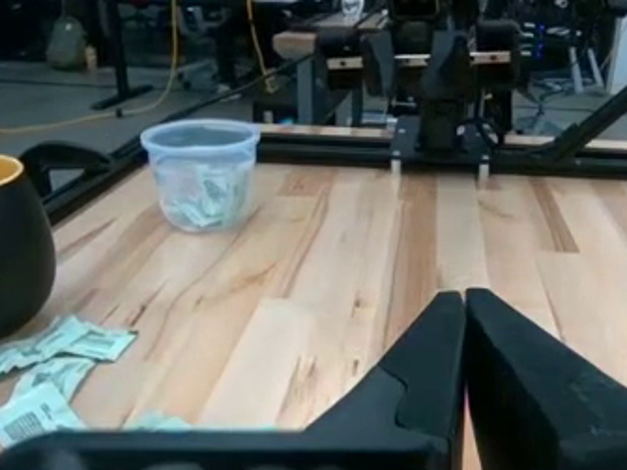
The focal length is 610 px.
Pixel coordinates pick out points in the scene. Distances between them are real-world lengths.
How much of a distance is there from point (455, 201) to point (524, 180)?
0.124 meters

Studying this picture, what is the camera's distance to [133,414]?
0.368 m

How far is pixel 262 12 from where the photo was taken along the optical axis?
3627 millimetres

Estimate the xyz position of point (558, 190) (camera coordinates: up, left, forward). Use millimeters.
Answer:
(53, -291, 683)

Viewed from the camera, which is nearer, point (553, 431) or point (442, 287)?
point (553, 431)

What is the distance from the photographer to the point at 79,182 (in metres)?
0.685

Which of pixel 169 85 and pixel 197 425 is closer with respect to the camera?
pixel 197 425

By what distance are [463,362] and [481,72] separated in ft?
1.713

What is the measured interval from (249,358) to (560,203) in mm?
410

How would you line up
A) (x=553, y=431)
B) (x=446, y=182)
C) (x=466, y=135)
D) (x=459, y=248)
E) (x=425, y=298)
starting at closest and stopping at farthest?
(x=553, y=431), (x=425, y=298), (x=459, y=248), (x=446, y=182), (x=466, y=135)

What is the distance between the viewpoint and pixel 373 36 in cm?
54.3

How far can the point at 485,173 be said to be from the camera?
719mm

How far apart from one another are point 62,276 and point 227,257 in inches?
5.01

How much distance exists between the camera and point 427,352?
7.8 cm

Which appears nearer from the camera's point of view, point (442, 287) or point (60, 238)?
point (442, 287)

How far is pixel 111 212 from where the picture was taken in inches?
25.23

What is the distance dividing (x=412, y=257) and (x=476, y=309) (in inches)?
17.78

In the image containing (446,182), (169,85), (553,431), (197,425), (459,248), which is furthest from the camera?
(169,85)

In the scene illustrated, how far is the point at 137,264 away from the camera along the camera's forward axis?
53.7 cm

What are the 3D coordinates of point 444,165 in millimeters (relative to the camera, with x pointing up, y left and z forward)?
(87, -166, 748)

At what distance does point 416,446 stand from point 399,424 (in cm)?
2.5

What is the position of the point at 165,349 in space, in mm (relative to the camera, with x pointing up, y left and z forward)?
(-75, 95, 424)

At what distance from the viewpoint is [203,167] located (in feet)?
1.848
